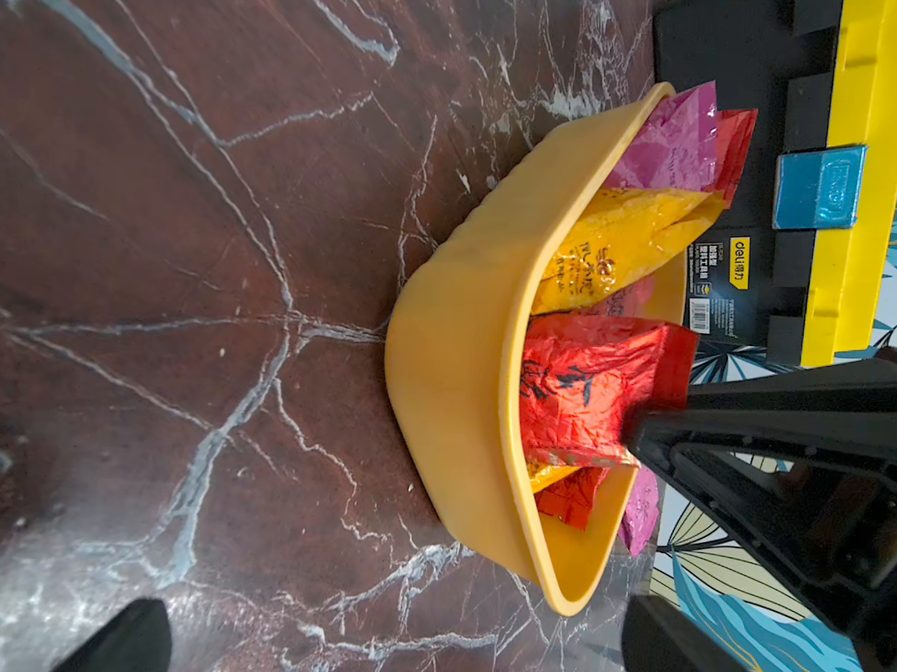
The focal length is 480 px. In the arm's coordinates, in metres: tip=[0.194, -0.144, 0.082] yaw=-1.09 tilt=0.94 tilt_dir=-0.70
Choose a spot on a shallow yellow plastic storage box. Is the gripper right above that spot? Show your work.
Shallow yellow plastic storage box: pixel (456, 335)
Spot straight below the gripper: (197, 505)
Gap right in the picture ≈ 0.068 m
Gap up in the picture ≈ 0.042 m
Picture right, in the arm's axes = (cos(yaw), sin(yaw)) = (cos(-1.09), sin(-1.09)) = (0.462, -0.887)
Picture up, in the arm's axes = (-sin(yaw), cos(yaw)) = (0.887, 0.462)
Move = gap right × picture right + gap up × picture up = 0.068 × (0.462, -0.887) + 0.042 × (0.887, 0.462) = (0.069, -0.041) m
New position = tip + move = (0.194, -0.144) + (0.069, -0.041) = (0.263, -0.185) m
Distance to move = √(0.069² + (-0.041)²) = 0.080 m
Lined up (within 0.02 m)? 0.080 ≥ 0.02, so no
